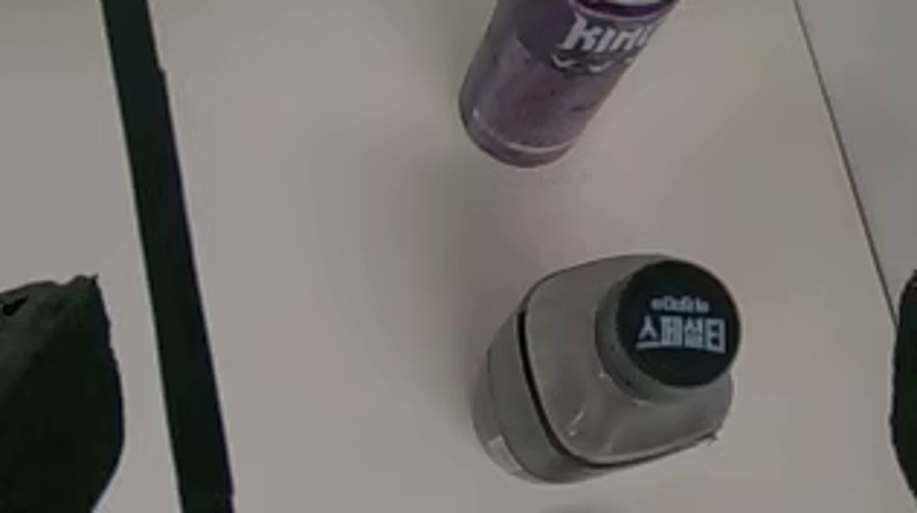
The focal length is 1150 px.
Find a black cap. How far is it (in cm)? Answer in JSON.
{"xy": [680, 320], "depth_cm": 32.7}
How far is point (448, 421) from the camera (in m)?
0.465
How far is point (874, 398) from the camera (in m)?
0.520
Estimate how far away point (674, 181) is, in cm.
52.5
